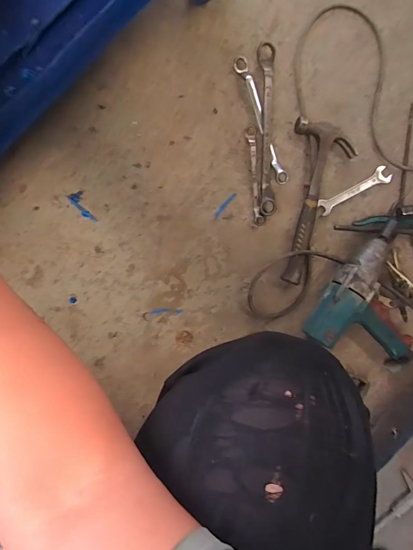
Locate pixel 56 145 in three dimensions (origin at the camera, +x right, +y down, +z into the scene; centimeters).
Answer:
(-28.0, -24.1, 63.6)

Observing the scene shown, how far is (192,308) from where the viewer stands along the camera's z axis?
668mm

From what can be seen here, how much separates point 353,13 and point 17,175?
0.731 metres

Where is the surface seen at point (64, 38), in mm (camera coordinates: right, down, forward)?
(-176, -294, 426)

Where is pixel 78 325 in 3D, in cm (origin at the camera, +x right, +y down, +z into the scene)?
(-24.5, 9.8, 64.5)

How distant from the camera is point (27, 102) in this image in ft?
1.440

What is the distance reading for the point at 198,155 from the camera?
2.161ft

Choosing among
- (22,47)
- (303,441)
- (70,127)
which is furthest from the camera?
(70,127)

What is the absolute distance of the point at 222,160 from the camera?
663 mm

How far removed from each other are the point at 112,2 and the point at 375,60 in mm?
539

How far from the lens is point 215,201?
660 mm

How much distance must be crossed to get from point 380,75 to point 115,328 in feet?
2.433

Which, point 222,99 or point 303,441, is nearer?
point 303,441

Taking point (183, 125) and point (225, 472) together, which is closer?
point (225, 472)

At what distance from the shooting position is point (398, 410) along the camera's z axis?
2.320 feet

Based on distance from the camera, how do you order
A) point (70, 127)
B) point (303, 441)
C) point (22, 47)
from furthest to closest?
point (70, 127), point (22, 47), point (303, 441)

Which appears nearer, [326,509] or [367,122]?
[326,509]

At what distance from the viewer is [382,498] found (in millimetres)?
608

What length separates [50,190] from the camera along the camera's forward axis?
2.082 ft

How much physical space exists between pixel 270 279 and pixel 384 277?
0.847ft

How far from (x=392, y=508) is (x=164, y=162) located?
78.2 cm

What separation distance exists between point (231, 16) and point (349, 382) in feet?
2.339

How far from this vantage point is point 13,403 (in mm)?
225
